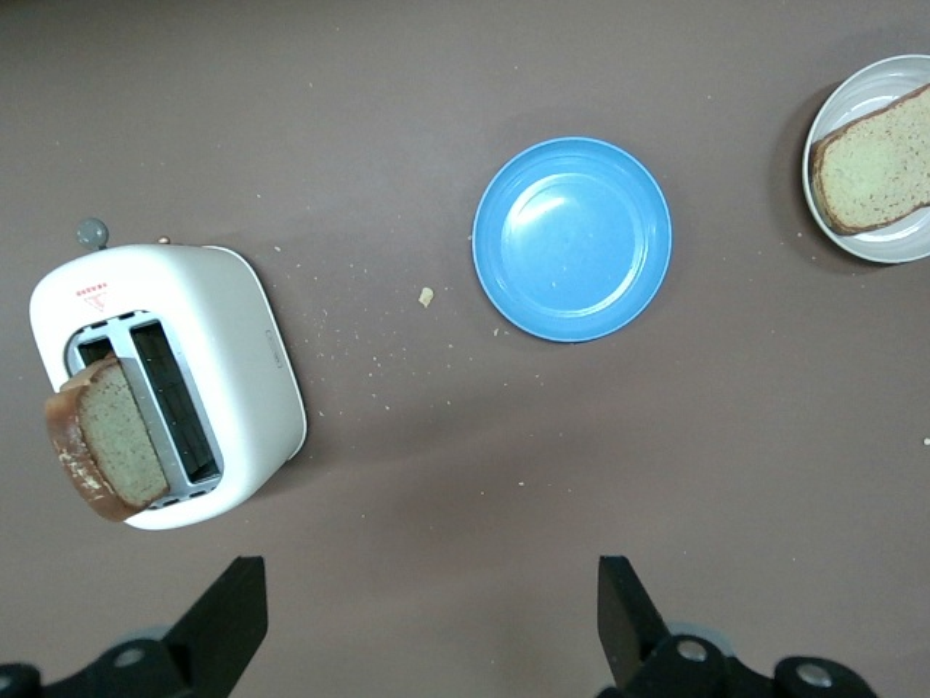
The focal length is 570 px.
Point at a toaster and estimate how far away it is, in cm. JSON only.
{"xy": [182, 311], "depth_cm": 41.8}
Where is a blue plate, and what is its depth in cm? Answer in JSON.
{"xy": [573, 221], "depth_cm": 56.7}
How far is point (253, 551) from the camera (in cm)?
61.5
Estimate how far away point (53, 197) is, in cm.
55.6
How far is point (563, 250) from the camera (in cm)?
57.1
